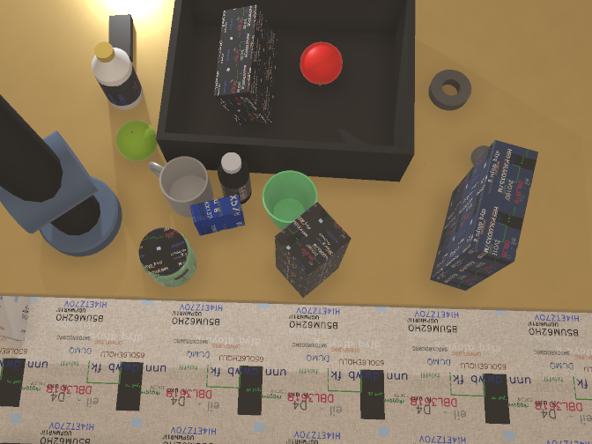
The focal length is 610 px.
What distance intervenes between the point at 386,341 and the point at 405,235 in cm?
81.4

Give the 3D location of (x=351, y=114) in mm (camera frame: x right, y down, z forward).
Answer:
(99, -192, 1094)

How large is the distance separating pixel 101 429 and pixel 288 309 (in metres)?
0.624

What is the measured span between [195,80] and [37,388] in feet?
3.621

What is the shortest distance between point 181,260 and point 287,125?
1.070 ft

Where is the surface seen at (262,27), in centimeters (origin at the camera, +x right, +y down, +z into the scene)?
(-5.7, -32.7, 103.1)

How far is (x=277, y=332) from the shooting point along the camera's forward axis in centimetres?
177.9

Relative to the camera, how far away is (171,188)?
104.6 centimetres

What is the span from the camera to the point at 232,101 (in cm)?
99.8

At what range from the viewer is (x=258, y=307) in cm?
179.8

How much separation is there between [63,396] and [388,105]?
1.244 meters

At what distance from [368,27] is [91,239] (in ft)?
2.032

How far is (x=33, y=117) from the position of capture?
1081mm

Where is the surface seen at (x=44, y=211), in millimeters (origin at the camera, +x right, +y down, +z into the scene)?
(-346, -14, 826)

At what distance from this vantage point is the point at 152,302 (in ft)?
5.885

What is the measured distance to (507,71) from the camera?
112.9 cm

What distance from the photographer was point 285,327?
5.853 feet

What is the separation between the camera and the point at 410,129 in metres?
0.960
